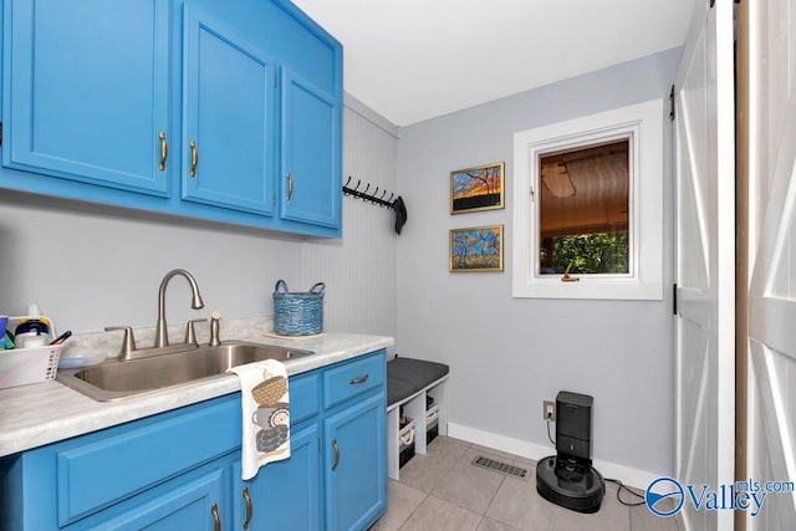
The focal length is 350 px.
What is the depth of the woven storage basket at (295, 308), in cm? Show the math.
Opposite edges: (284, 280), (284, 336)
Physical span ~ 28.7 cm
Span in pixels = 336 - 280 = 56 px
Distance = focal length * physical span / span in pixels = 350 * 28.7 / 56 = 179.4 cm
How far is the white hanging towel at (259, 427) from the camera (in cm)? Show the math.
Opposite edges: (241, 365), (253, 478)
Physical span ~ 36.4 cm
Span in pixels = sqrt((253 - 241)**2 + (478 - 365)**2) = 114 px
Distance = focal length * physical span / span in pixels = 350 * 36.4 / 114 = 111.8 cm
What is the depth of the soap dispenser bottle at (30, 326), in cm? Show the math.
Opposite edges: (33, 303), (33, 347)
Physical span ~ 13.3 cm
Span in pixels = 347 - 303 = 44 px
Distance = focal length * physical span / span in pixels = 350 * 13.3 / 44 = 105.8 cm
